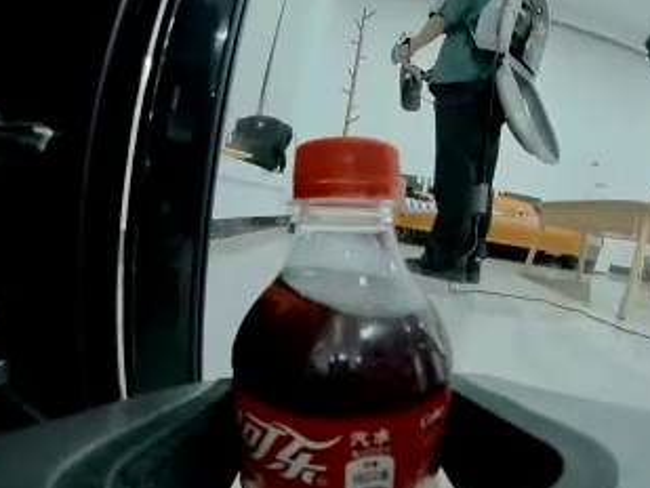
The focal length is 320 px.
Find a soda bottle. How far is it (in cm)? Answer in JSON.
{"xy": [339, 358], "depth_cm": 6.4}
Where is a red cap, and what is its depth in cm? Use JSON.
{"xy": [346, 167], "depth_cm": 7.4}
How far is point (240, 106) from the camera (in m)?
1.88
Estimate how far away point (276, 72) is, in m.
2.19
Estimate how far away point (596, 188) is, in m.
2.86
